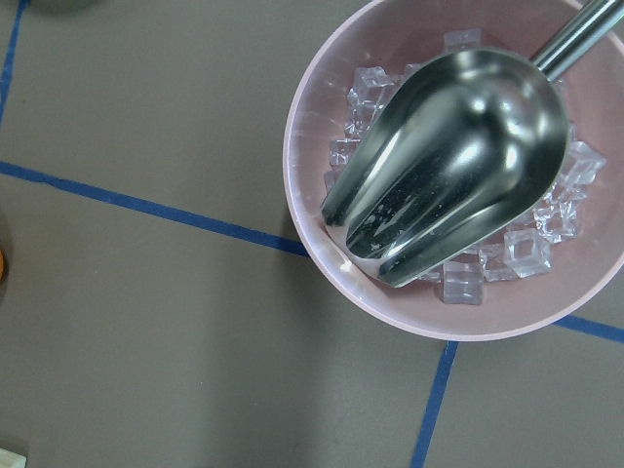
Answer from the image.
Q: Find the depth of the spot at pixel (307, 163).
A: ~28.2 cm
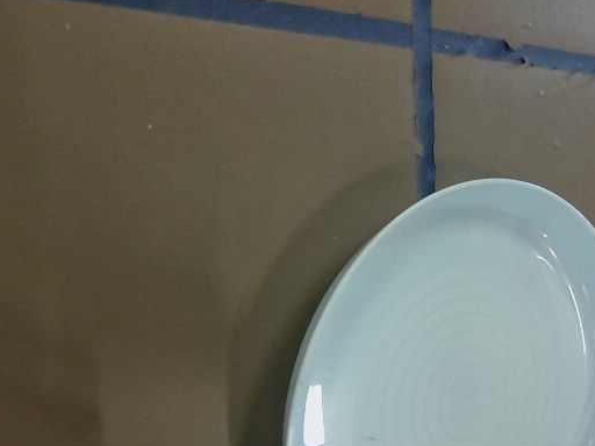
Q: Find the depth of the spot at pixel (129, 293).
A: ~16.7 cm
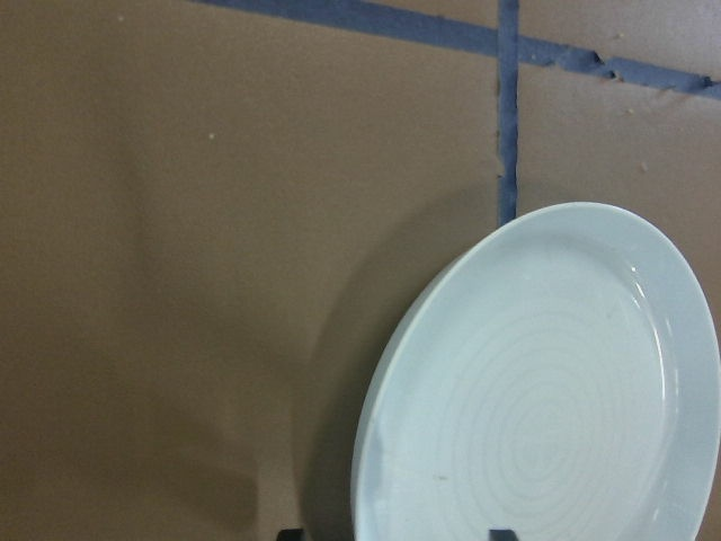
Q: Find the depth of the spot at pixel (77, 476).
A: ~13.4 cm
